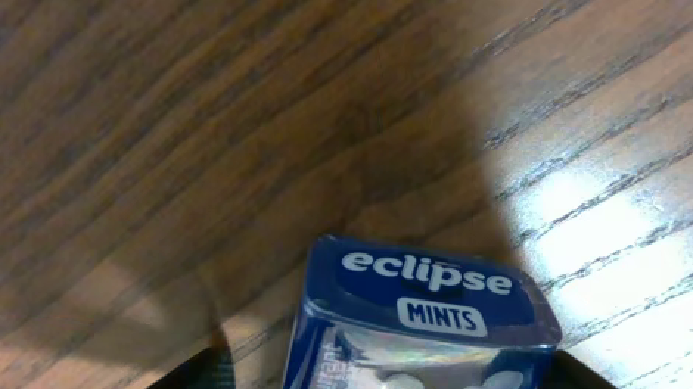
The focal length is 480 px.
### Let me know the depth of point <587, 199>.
0.08 metres or so.

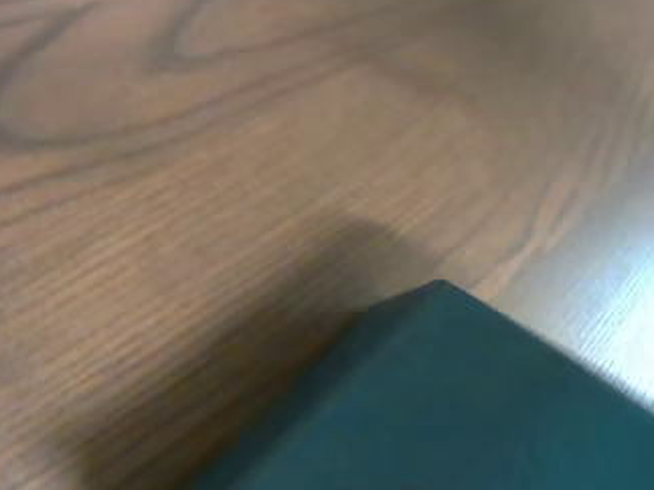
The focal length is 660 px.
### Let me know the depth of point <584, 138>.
0.56 metres or so.

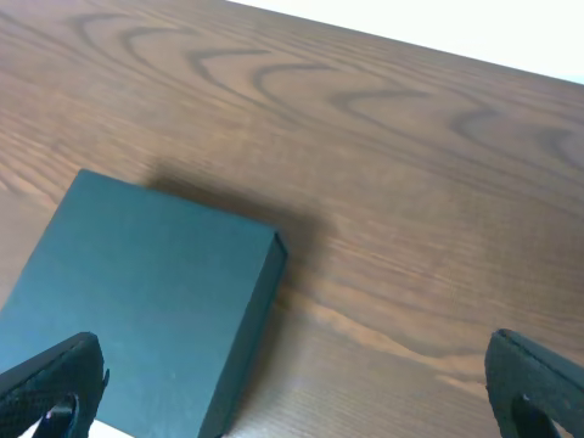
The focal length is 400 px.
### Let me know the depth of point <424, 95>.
0.45 metres or so.

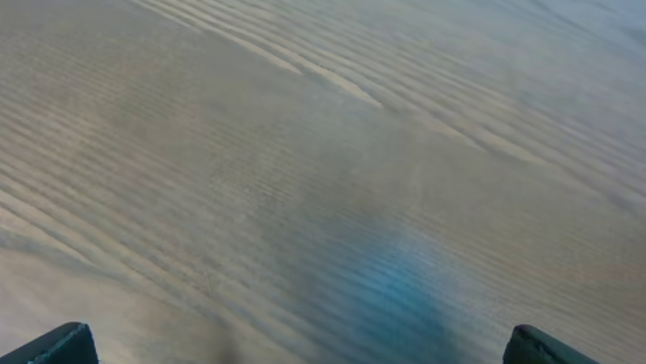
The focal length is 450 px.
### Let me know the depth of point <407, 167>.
0.28 metres or so.

